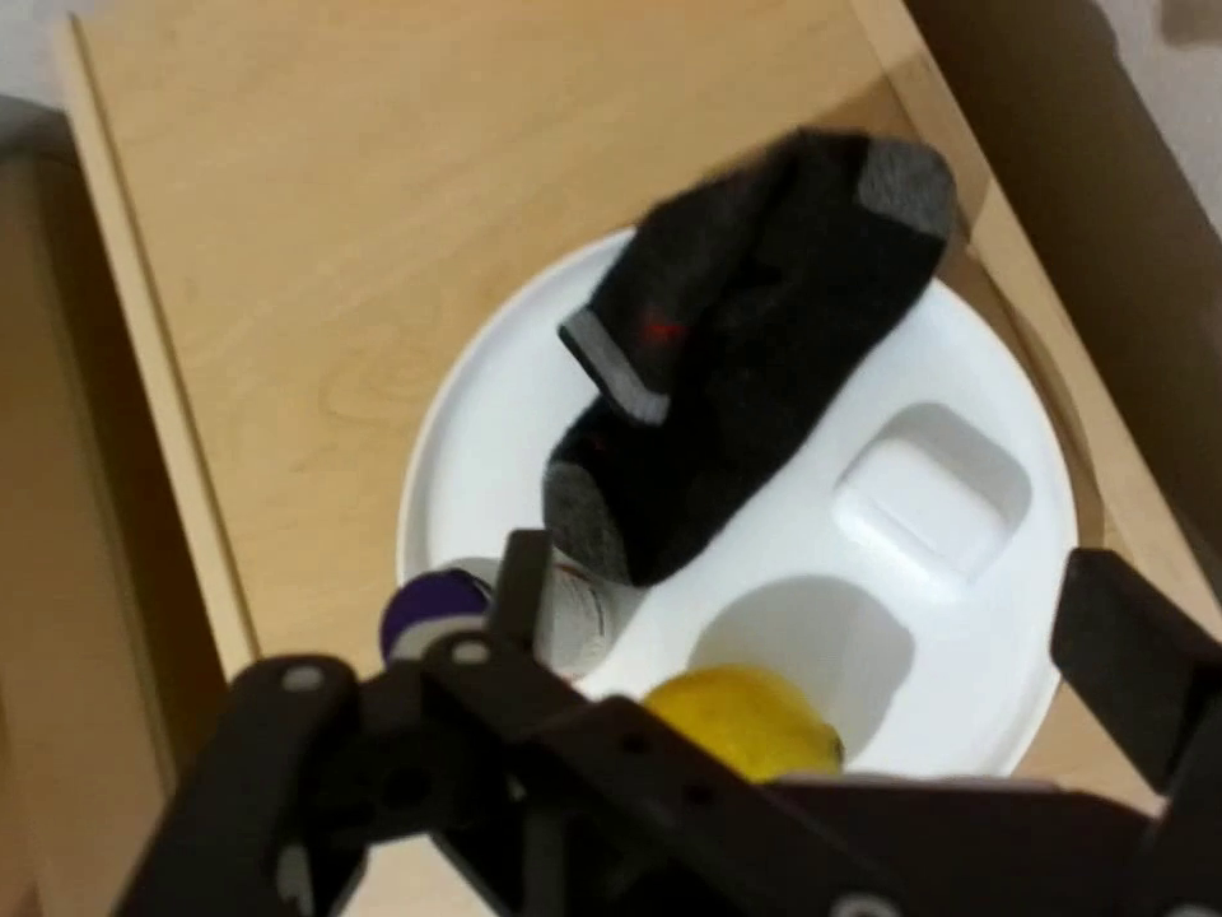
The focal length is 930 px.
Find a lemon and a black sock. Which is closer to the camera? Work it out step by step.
Lemon: at (731, 704), depth ≈ 32.8 cm
Black sock: at (647, 485), depth ≈ 36.4 cm
Comparison: 32.8 < 36.4
Closer: lemon
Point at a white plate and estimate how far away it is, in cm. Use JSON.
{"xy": [890, 615], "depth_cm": 35.8}
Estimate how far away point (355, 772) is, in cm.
10.9
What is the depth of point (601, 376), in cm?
36.3
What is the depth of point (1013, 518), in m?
0.340
